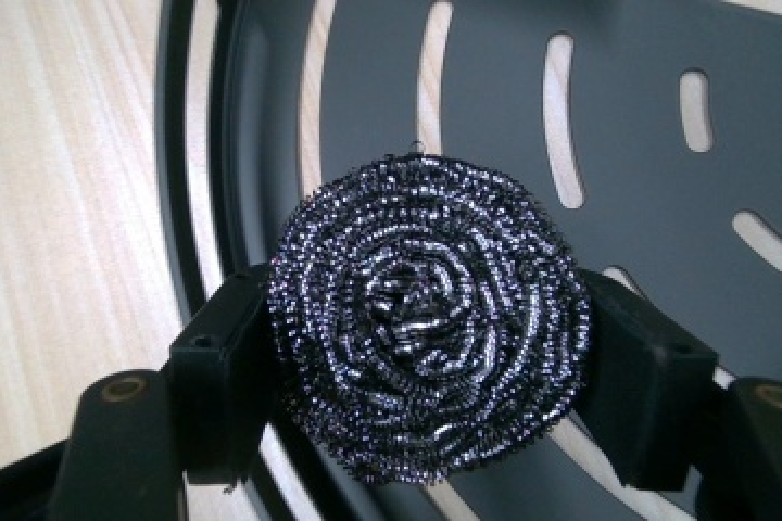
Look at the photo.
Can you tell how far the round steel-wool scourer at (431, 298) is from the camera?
8 centimetres
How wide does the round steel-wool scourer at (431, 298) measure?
5 centimetres
